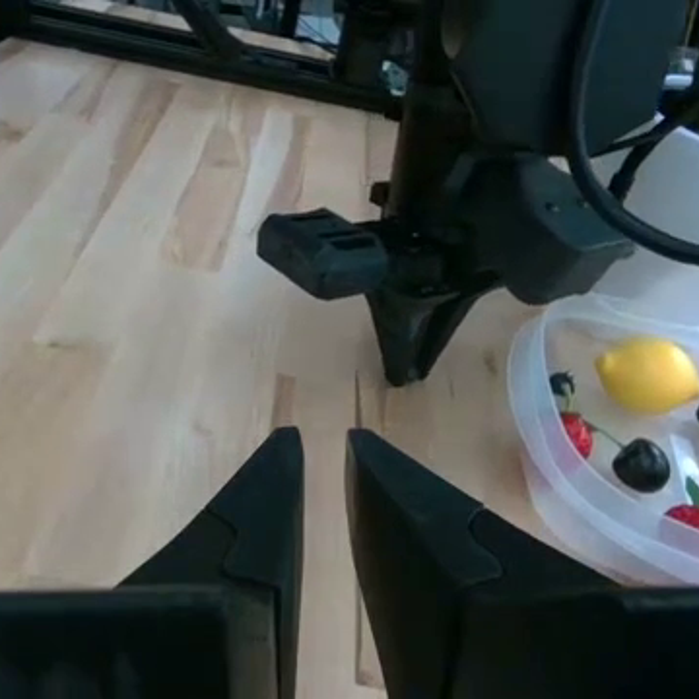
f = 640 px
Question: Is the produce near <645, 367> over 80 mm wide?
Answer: No

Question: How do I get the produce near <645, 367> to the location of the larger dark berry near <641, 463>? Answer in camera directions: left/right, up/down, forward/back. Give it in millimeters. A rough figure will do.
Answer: 25 to the left, 46 down and 40 back

